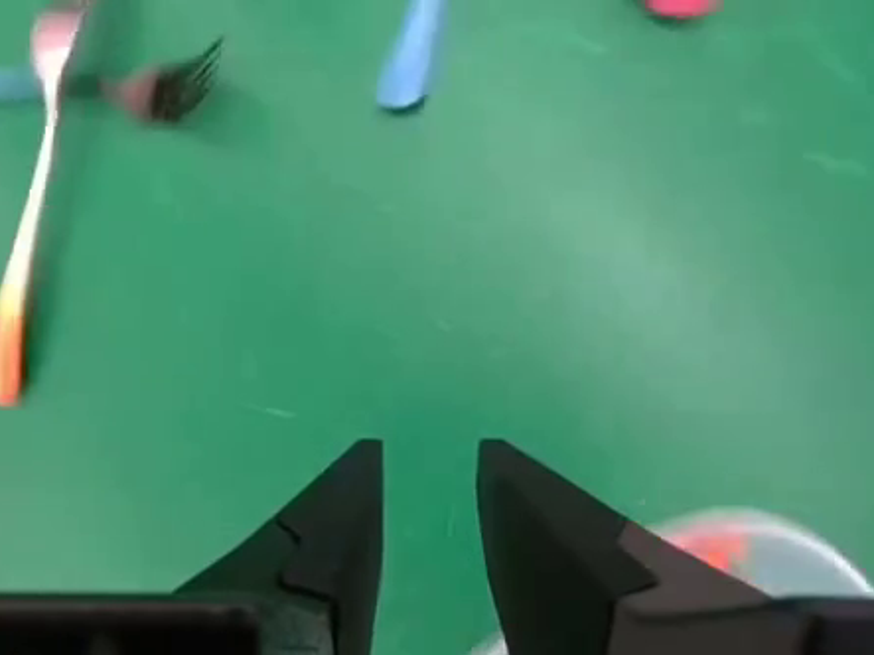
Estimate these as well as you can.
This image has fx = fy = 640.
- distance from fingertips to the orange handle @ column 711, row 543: 4.9 in.
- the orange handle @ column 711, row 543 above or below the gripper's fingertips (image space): Below.
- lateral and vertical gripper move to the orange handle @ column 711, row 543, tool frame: Right: 3.5 in; down: 2.4 in.
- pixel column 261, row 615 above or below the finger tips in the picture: Below.
